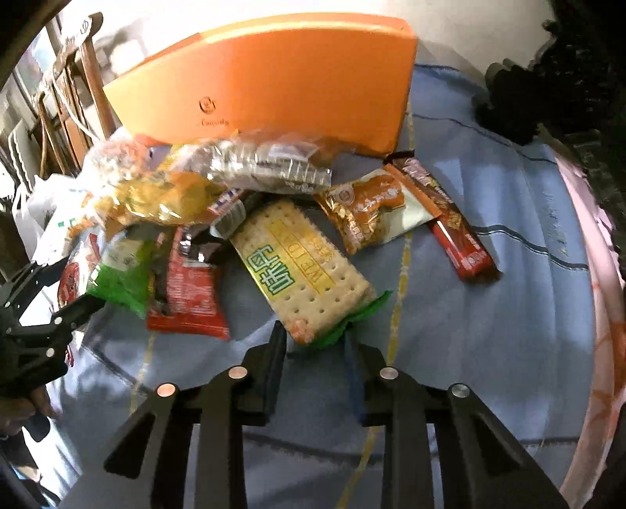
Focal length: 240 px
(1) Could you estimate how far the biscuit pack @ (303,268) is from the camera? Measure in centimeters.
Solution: 13.0cm
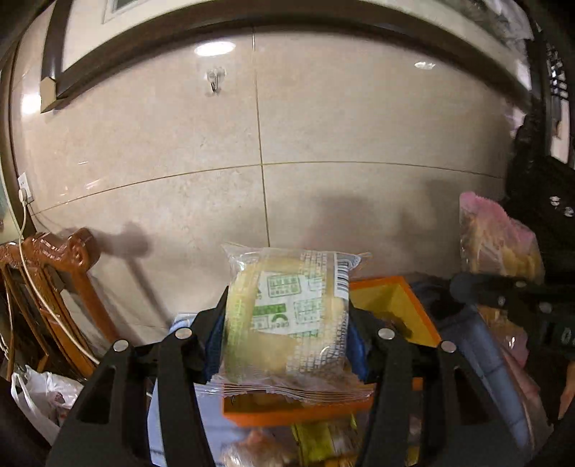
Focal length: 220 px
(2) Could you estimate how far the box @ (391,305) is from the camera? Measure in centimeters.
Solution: 42.1cm
